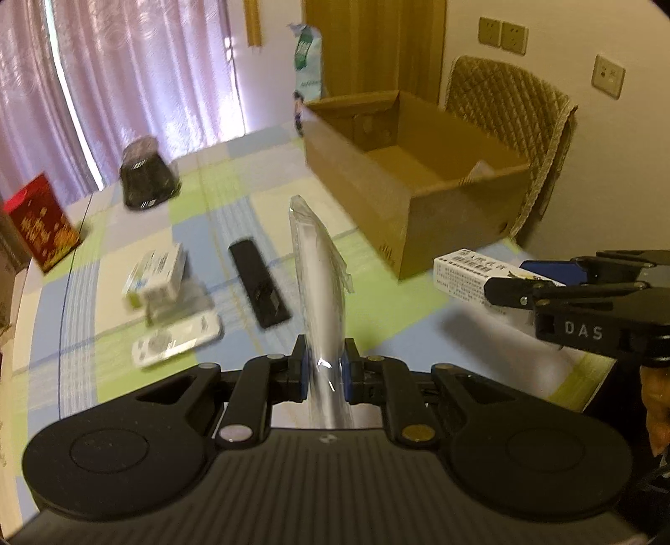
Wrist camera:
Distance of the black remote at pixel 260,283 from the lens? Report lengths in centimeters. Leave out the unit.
37.7
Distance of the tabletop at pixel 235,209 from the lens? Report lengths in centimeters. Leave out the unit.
49.9
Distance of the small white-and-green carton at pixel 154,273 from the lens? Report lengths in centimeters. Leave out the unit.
33.9
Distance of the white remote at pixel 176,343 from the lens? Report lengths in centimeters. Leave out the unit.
31.3
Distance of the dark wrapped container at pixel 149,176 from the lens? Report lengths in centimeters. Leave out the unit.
49.9
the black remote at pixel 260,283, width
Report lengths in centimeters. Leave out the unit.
3.7
